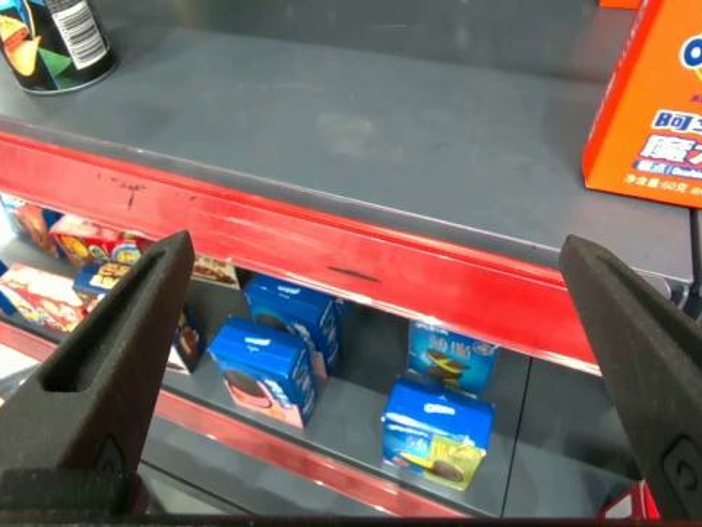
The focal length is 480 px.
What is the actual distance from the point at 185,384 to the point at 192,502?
0.360 metres

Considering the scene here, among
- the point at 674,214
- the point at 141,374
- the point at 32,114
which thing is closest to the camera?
the point at 141,374

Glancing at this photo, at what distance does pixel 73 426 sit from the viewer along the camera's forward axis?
67 mm

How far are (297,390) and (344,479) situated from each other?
0.128m

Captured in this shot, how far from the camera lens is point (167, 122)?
0.281m

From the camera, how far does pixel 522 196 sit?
22.2cm

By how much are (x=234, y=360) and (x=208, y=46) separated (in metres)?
0.305

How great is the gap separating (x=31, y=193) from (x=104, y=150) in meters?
0.072

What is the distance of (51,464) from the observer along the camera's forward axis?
0.062m

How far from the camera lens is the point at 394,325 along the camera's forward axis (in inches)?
25.34

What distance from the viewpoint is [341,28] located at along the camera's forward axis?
1.146ft

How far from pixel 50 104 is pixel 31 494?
0.315 metres

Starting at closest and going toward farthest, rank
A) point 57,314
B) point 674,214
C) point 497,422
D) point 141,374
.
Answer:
point 141,374 < point 674,214 < point 497,422 < point 57,314

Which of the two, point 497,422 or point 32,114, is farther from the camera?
point 497,422

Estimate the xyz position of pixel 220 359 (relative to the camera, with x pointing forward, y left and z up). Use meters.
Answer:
(0.509, 0.140, -0.102)

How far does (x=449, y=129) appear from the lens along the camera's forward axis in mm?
260

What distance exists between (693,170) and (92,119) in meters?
0.315

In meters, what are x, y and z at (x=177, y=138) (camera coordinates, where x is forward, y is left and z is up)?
(0.270, 0.099, 0.071)

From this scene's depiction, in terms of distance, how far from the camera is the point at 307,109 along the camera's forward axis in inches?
11.07

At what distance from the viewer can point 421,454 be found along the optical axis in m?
0.471

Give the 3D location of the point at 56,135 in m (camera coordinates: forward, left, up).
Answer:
(0.281, 0.176, 0.076)

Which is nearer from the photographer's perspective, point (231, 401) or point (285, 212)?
point (285, 212)
